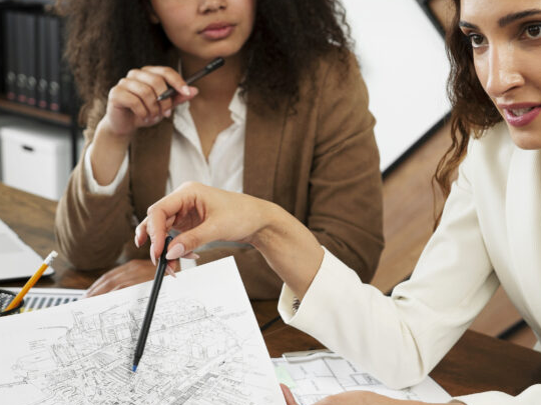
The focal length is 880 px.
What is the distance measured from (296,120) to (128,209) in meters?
0.39

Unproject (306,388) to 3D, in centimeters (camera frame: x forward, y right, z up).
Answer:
(121, 5, -26)

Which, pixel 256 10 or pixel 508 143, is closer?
pixel 508 143

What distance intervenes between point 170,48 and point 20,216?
0.51 meters

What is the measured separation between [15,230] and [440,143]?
57.7 inches

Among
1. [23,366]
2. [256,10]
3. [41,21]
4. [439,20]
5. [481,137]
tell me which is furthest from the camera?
[41,21]

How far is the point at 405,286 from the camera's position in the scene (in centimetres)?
143

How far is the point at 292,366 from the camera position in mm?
1280

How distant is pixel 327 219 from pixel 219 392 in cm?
73

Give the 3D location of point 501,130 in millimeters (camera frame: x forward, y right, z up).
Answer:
(1492, 391, 122)

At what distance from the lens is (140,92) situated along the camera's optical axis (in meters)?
1.70

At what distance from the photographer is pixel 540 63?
4.12 ft

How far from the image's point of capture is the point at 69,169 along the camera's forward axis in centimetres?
351

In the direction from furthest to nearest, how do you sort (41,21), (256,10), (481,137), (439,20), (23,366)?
(41,21) → (439,20) → (256,10) → (481,137) → (23,366)

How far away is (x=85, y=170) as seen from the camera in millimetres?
1760

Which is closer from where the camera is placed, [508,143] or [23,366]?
[23,366]

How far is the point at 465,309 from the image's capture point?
141cm

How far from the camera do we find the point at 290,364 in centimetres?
129

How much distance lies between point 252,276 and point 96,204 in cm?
36

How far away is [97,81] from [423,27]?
1.24m

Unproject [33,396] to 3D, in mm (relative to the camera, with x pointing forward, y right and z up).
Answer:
(1008, -273, -224)

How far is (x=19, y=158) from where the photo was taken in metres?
3.62

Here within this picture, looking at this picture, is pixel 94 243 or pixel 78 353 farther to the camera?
pixel 94 243
